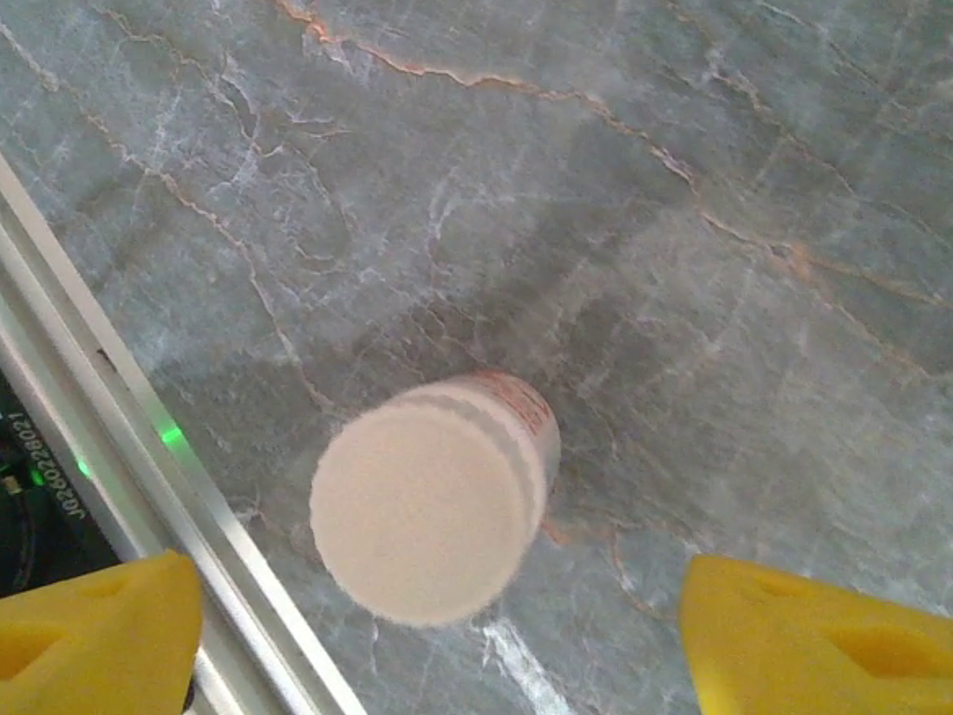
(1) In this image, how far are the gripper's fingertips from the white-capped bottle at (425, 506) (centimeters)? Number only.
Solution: 2.1
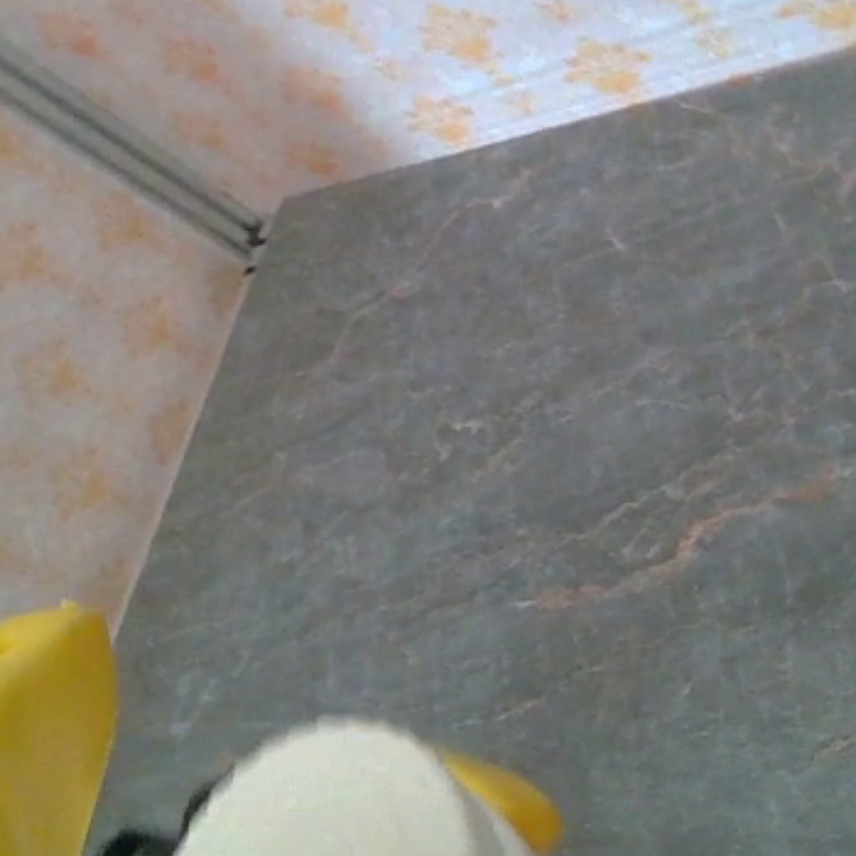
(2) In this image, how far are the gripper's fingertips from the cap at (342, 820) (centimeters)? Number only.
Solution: 4.1
